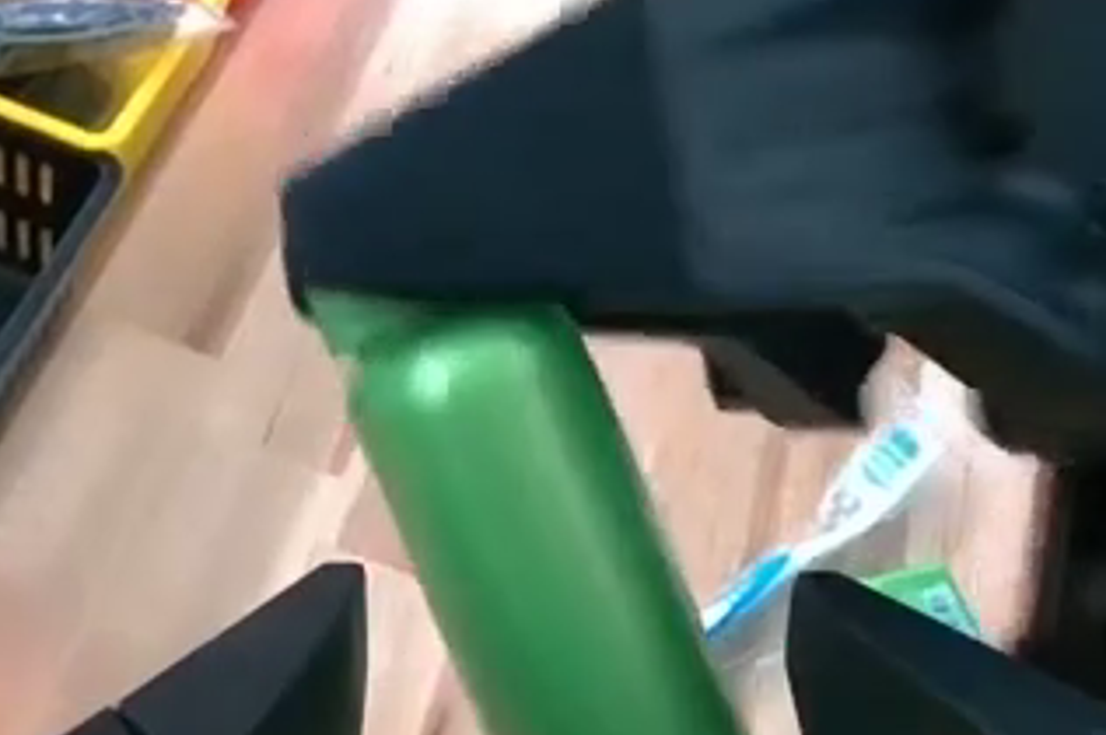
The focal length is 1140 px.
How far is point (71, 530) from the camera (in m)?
0.30
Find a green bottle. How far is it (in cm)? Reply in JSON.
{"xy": [589, 687], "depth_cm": 10.1}
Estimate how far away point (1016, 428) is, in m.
0.11
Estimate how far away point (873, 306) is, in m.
0.10
